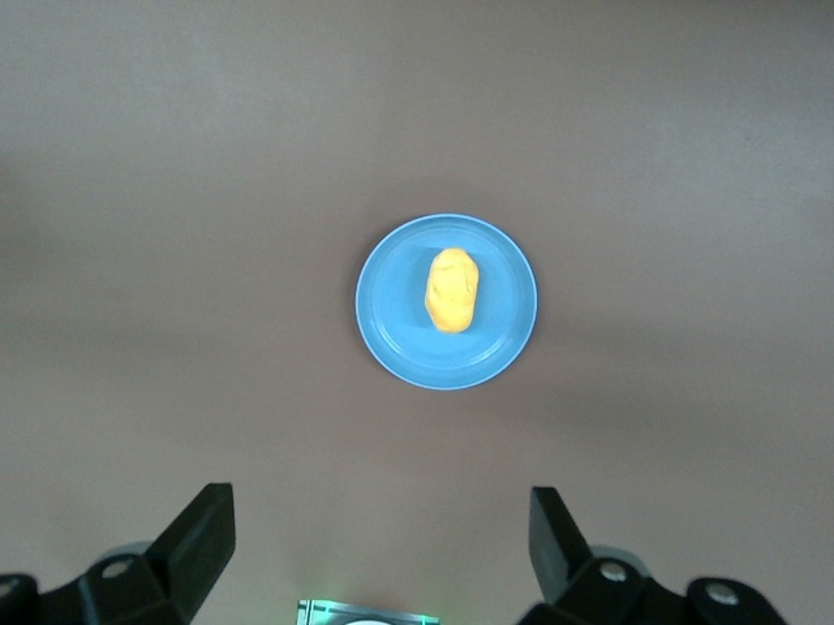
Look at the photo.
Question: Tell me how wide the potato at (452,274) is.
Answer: Just about 5.1 centimeters.

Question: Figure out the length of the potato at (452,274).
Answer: Probably 8.7 centimeters.

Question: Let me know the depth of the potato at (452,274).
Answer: 50.9 centimeters.

